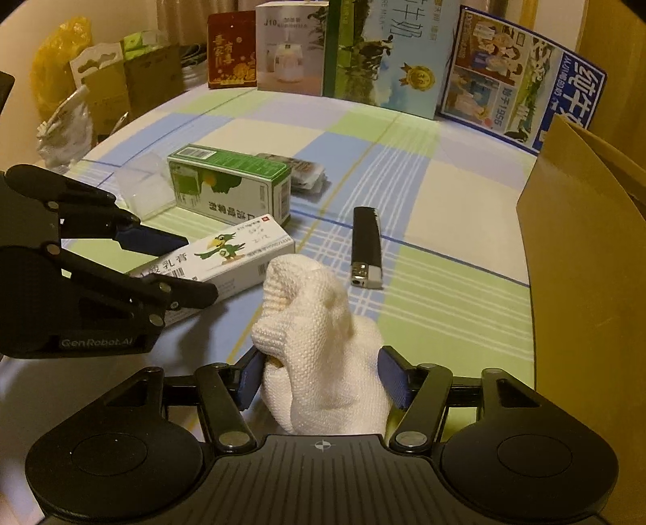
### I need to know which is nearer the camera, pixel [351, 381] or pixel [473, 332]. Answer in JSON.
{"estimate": "pixel [351, 381]"}

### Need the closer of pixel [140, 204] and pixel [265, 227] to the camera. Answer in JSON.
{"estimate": "pixel [265, 227]"}

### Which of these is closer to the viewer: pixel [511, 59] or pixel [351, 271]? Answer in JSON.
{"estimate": "pixel [351, 271]"}

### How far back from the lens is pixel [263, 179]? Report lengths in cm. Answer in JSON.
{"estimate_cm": 21.1}

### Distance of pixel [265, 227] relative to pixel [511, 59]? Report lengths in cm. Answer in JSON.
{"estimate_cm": 49.5}

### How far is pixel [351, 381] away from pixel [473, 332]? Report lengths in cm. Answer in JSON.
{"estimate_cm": 12.4}

